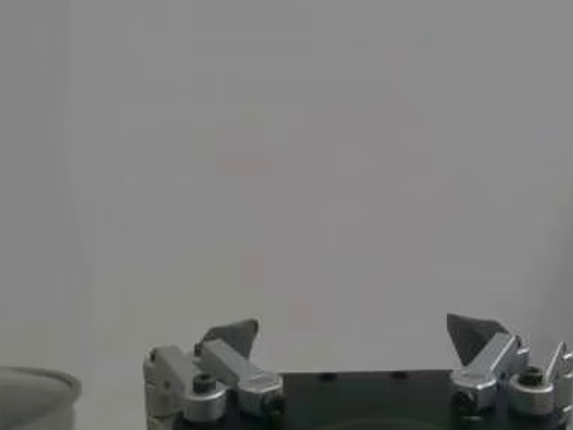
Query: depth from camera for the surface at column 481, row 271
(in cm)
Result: Close to 62.5cm.
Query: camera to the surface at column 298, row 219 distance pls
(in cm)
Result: The surface at column 298, row 219 sits about 63.8cm away.
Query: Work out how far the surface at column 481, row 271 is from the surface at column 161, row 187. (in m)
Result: About 0.421m apart.
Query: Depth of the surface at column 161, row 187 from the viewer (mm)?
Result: Its depth is about 651mm.
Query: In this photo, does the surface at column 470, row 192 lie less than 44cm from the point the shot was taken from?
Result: Nope.
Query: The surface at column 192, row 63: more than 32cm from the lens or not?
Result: Yep.
